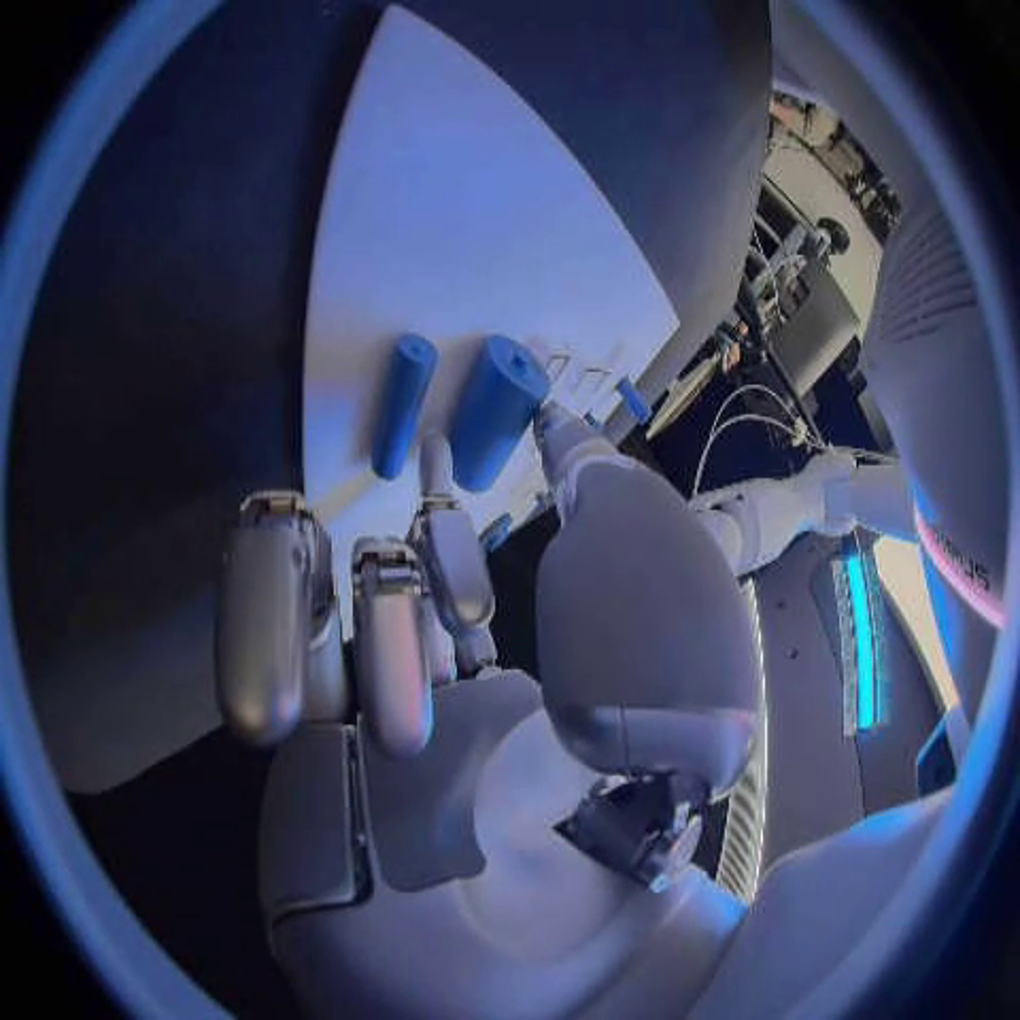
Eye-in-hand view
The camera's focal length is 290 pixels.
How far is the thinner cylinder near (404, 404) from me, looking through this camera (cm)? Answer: 9.1 cm
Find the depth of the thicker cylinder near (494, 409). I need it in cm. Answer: 12.4 cm
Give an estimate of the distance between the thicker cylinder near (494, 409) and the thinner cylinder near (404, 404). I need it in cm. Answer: 4.5 cm
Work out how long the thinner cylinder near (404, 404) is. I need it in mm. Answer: 47 mm
